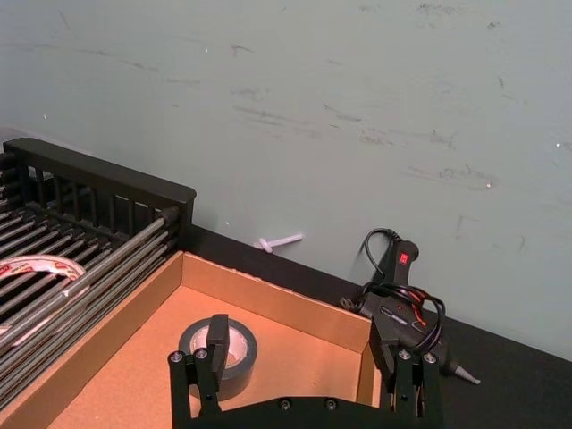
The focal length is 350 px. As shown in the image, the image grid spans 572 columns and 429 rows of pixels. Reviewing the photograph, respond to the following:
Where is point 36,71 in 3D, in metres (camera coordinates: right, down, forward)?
(-0.331, -0.196, 0.458)

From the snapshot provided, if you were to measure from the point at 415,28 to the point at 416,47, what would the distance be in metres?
0.016

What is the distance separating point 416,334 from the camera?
0.320 metres

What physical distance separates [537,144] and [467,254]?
0.125 metres

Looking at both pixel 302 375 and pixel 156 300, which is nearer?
pixel 302 375

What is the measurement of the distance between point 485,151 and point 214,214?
12.29 inches

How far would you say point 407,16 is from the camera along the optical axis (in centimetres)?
30.5

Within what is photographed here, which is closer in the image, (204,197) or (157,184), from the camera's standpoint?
(157,184)

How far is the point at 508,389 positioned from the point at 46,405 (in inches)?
14.77

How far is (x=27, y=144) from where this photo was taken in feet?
1.221

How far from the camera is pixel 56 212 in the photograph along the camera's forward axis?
15.47 inches

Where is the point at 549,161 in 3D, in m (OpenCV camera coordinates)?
(0.237, -0.053, 0.316)

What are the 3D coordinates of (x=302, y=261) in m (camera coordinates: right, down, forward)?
(0.018, 0.052, 0.439)

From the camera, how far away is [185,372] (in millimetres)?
148

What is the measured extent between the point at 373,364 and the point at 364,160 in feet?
0.649

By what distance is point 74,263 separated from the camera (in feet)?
1.044

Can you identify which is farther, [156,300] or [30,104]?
[30,104]

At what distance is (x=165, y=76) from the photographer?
40.0 centimetres

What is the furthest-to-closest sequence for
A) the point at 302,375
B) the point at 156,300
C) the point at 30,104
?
the point at 30,104 > the point at 156,300 > the point at 302,375

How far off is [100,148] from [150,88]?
0.126 m

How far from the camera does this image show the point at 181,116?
1.358 ft

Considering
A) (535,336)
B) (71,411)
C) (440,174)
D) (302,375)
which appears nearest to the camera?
(71,411)

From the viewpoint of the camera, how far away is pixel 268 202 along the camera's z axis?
0.422 m
